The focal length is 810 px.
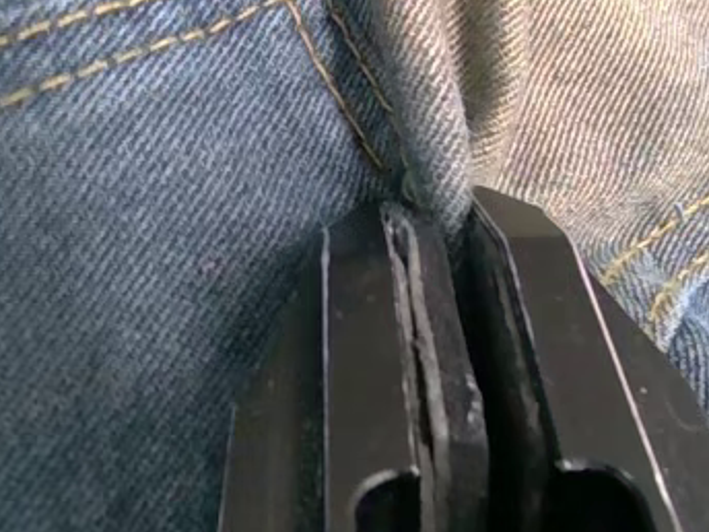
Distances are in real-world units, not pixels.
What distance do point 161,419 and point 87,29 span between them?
4.1 cm

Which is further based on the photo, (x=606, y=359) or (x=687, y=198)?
(x=687, y=198)

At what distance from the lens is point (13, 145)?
0.079 meters

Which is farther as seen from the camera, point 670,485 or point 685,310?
point 685,310

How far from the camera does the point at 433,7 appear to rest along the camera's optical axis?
9.1cm

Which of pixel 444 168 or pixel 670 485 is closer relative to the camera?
pixel 670 485

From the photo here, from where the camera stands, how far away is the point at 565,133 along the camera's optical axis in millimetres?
104

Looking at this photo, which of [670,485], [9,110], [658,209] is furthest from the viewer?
[658,209]

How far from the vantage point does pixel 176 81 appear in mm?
88

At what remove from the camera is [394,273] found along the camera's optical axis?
73 mm

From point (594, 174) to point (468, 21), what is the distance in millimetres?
27

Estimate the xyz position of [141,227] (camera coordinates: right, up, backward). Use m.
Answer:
(-0.022, 0.004, -0.084)

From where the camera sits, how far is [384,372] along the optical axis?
0.064 meters

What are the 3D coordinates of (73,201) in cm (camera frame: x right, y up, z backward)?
(-2.8, 0.7, -8.1)

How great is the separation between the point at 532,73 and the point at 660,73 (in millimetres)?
21

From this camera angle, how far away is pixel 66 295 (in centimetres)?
7.9

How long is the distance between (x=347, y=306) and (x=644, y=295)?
4.6 centimetres

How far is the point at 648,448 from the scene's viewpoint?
60 mm

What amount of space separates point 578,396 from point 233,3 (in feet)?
0.194

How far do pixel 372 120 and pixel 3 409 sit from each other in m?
0.050

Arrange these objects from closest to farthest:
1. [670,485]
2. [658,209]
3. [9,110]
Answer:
[670,485], [9,110], [658,209]

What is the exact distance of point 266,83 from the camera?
0.092 m

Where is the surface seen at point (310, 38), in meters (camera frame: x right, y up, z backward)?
(-0.005, 0.027, -0.094)
